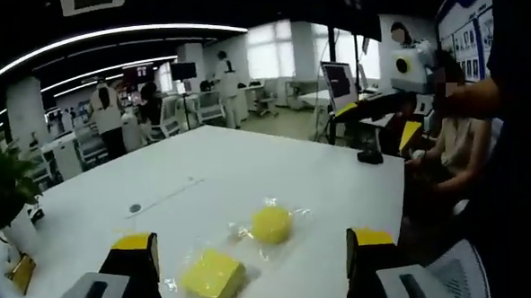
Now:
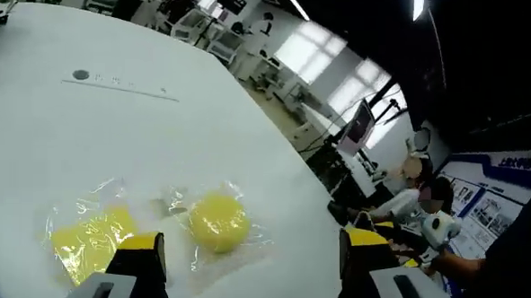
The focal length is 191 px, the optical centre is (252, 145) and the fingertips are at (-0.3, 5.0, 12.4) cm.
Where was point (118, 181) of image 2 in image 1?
[200, 239]
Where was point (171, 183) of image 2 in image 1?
[230, 222]
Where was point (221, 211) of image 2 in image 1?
[266, 217]
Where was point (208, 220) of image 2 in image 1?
[260, 225]
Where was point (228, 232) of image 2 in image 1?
[278, 226]
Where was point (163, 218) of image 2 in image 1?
[237, 243]
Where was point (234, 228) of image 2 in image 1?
[281, 222]
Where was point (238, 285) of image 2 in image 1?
[304, 253]
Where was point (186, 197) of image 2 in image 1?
[245, 225]
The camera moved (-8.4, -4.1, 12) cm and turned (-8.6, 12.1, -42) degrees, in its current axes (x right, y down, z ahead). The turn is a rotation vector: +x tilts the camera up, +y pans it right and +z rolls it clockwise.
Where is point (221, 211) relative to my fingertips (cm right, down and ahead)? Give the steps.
In image 1: (266, 217)
Lens distortion: small
With the camera's turn undone = (266, 217) rotated by (8.6, -12.1, 42) degrees = (188, 167)
Parallax in y = 167 - 211 = -44 px
Pixels from centre = 167 - 145 = 22 px
Depth = (focal length * move down - pixels from centre * move ahead) / parallax = (191 * (-4.1) - 22 * 12) / (-44) = (-783.1 - 264) / (-44) = -1047.1 / (-44) = 23.8 cm
Right of the camera ≈ -4.1 cm
Down from the camera ≈ 8.7 cm
Offset = (right, down, depth) - fingertips = (-4.1, 8.7, 23.8) - (-0.3, 5.0, 12.4) = (-3.8, 3.7, 11.4) cm
Would closing now pinch that exact spot? no
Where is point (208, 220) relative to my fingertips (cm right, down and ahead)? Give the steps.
In image 1: (260, 225)
Lens distortion: small
With the camera's turn undone = (260, 225) rotated by (8.6, -12.1, 42) degrees = (178, 169)
Parallax in y = 169 - 220 = -51 px
Pixels from centre = 169 - 145 = 24 px
Depth = (focal length * move down - pixels from centre * move ahead) / parallax = (191 * (-4.1) - 24 * 12) / (-51) = (-783.1 - 288) / (-51) = -1071.1 / (-51) = 21.0 cm
Right of the camera ≈ -5.2 cm
Down from the camera ≈ 8.9 cm
Offset = (right, down, depth) - fingertips = (-5.2, 8.9, 21.0) - (-0.3, 5.0, 12.4) = (-4.9, 3.9, 8.6) cm
Would closing now pinch that exact spot? no
